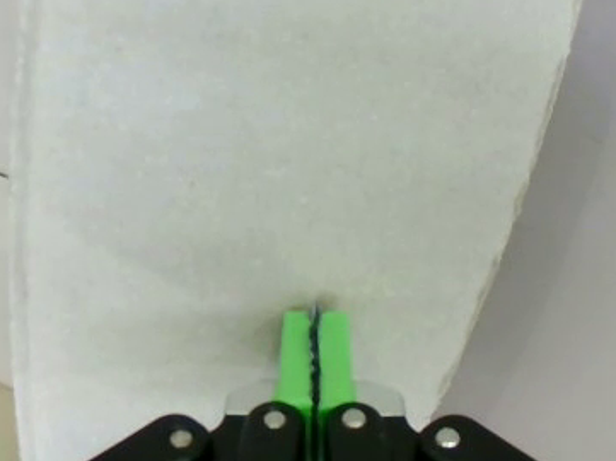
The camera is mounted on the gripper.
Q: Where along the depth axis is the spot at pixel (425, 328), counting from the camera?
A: 14 cm.
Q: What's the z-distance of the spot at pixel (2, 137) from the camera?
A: 24 cm.
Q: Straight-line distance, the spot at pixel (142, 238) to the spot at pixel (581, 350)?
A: 19 cm.
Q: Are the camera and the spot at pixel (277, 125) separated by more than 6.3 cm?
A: Yes.
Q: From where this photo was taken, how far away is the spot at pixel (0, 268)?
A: 26 cm.
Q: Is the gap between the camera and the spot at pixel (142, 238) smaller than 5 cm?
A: No.
